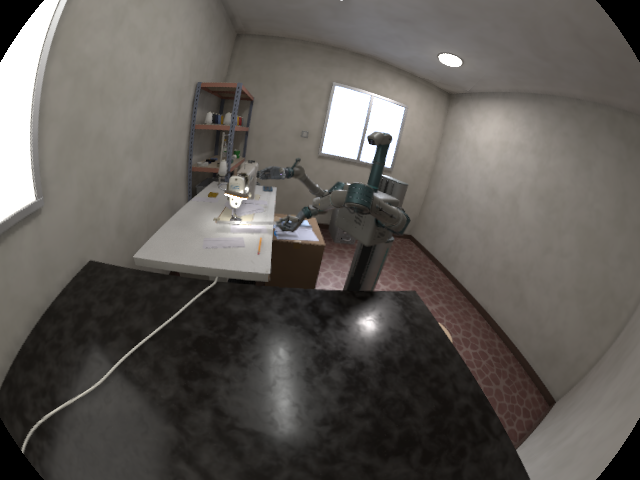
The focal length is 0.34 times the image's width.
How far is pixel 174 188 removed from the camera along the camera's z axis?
1.473 m

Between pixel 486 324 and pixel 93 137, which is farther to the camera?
pixel 486 324

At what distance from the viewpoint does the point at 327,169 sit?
2.768 m

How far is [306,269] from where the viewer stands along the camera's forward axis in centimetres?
159.4

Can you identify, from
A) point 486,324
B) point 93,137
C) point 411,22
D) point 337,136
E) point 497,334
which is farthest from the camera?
point 337,136

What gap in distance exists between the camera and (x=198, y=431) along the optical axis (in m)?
0.275

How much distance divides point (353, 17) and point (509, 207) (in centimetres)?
240.0

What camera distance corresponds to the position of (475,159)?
2139mm

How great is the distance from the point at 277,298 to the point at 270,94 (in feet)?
8.164

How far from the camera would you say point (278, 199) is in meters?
2.853

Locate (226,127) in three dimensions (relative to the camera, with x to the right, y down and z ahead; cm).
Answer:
(-78.1, -94.0, 156.5)

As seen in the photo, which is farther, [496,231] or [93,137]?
[496,231]

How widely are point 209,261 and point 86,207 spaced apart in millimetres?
643

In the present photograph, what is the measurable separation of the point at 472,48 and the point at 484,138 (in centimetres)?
118.8

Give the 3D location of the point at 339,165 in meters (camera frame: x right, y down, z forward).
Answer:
(0.255, -0.975, 2.767)

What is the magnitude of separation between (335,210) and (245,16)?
2.637 metres

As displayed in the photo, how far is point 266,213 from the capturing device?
1.230 meters

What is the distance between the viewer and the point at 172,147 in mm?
1285

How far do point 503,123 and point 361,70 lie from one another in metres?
1.849

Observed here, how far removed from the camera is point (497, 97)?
162.8 centimetres

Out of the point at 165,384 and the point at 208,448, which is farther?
the point at 165,384

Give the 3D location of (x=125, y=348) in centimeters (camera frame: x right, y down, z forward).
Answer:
(-50.9, 28.4, 36.6)

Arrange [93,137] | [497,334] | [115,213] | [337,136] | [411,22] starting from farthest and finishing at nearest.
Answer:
1. [337,136]
2. [497,334]
3. [411,22]
4. [115,213]
5. [93,137]
